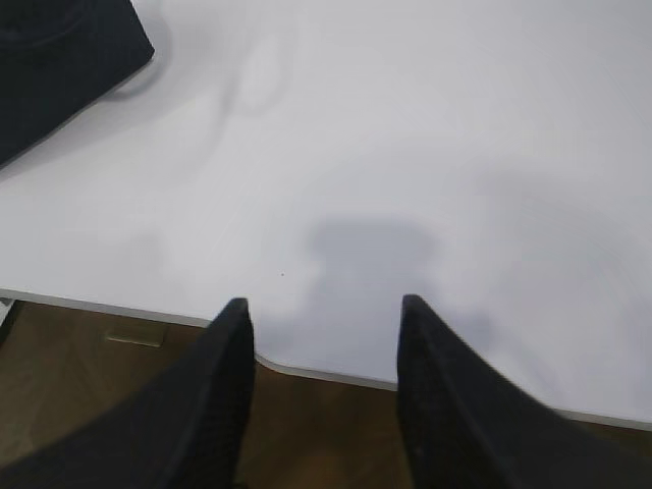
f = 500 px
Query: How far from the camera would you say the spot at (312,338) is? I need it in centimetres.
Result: 34.7 centimetres.
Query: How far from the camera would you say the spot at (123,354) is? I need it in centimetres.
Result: 105.4 centimetres.
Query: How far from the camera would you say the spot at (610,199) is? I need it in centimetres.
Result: 42.3 centimetres.
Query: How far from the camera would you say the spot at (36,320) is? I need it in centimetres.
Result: 108.9 centimetres.
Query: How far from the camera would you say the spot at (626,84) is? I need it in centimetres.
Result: 50.2 centimetres.
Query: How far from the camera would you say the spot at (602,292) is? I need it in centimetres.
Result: 37.4 centimetres.
